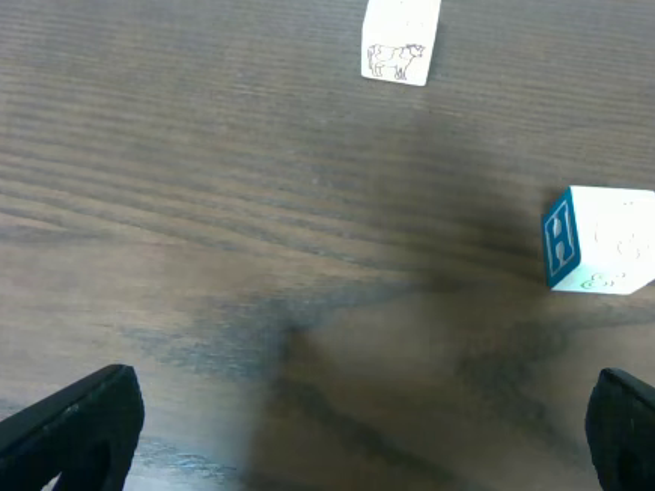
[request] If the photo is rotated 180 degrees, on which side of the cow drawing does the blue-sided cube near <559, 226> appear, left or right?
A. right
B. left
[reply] B
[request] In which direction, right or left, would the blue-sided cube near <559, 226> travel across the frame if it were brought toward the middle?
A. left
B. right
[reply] A
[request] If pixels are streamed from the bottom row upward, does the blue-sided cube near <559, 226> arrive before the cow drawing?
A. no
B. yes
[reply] B
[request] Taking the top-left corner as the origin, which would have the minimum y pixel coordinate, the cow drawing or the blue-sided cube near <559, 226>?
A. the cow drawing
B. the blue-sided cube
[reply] A
